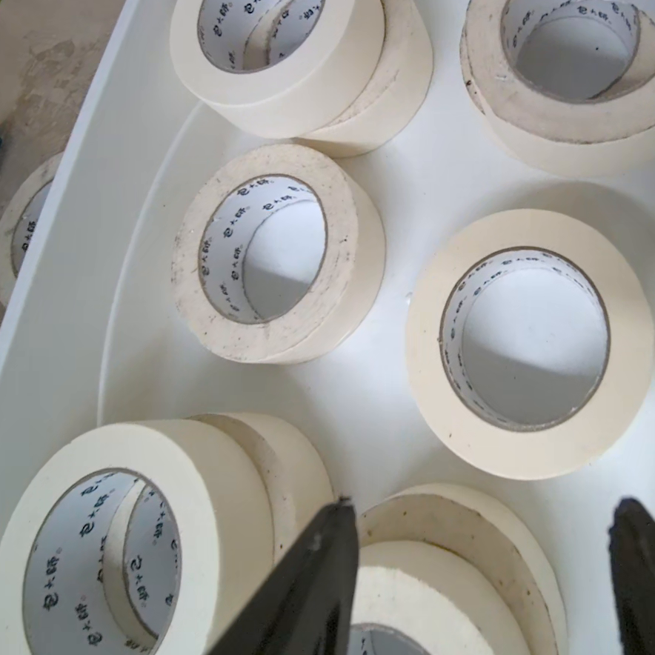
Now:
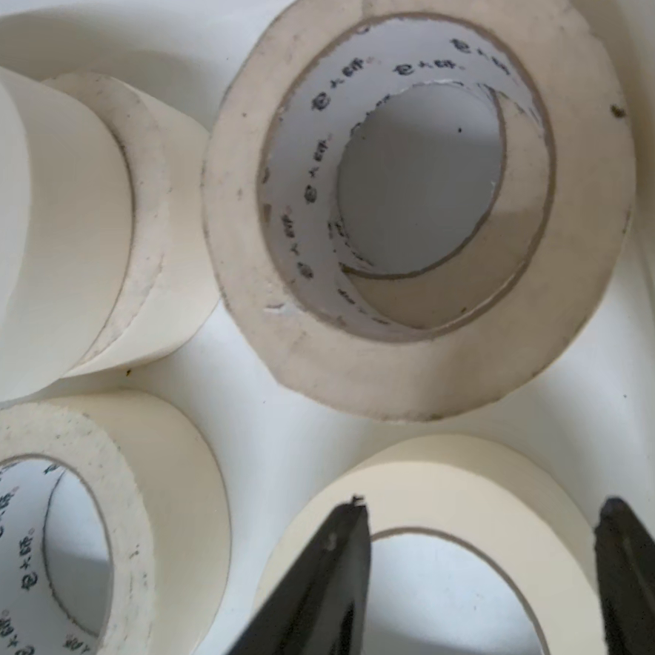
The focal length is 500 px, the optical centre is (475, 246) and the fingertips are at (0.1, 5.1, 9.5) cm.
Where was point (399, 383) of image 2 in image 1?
[569, 123]
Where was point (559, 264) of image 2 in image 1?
out of view
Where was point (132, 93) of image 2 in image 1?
out of view
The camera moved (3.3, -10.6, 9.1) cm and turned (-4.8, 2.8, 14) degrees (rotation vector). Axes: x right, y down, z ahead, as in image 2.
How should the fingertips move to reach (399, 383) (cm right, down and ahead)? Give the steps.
In image 1: (569, 123)
Lens distortion: small
With the camera's turn undone = (569, 123) rotated by (4.8, -2.8, -14) degrees = (508, 62)
Parallax in y = 62 - 383 = -321 px
Pixels from centre = 62 - 246 = -184 px
Depth = (focal length * move down - pixels from centre * move ahead) / parallax = (500 * (-10.6) - (-184) * 9.1) / (-321) = (-5300 - (-1674.4)) / (-321) = -3625.6 / (-321) = 11.3 cm
Right of the camera ≈ -1.7 cm
Down from the camera ≈ 2.9 cm
Offset = (right, down, depth) - fingertips = (-1.7, 2.9, 11.3) - (0.1, 5.1, 9.5) = (-1.8, -2.2, 1.8) cm
Is that point where the fingertips would close? no
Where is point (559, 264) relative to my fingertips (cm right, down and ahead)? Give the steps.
In image 1: out of view, so can't triangulate
Depth by eye ≈ 11.6 cm
Right of the camera = (x - centre x) * depth / focal length = (559 - 475) * 11.6 / 500 = 1.9 cm
Down from the camera = (y - centre y) * depth / focal length = (264 - 246) * 11.6 / 500 = 0.4 cm
Offset = (right, down, depth) - fingertips = (1.9, 0.4, 11.6) - (0.1, 5.1, 9.5) = (1.8, -4.7, 2.1) cm
Is that point where the fingertips would close? no
